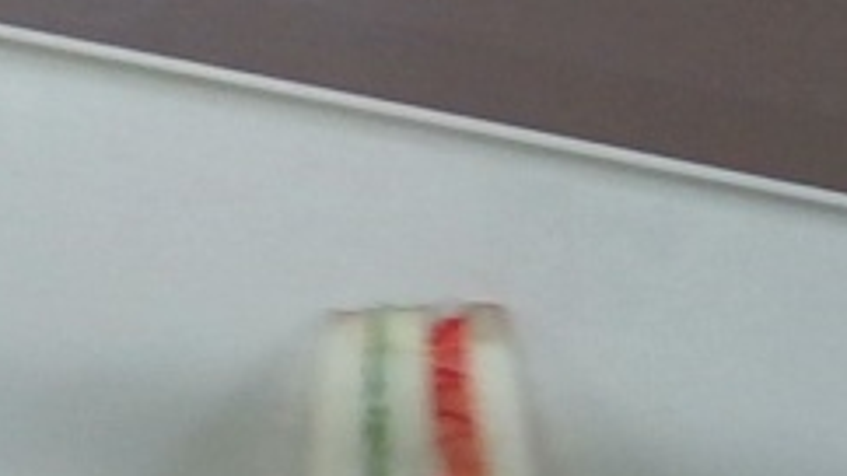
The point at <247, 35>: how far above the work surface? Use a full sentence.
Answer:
Relative to the work surface, the height of the point at <247, 35> is 0.0 centimetres.
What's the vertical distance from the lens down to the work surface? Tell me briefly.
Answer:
The lens's height over the work surface is 36.0 centimetres.
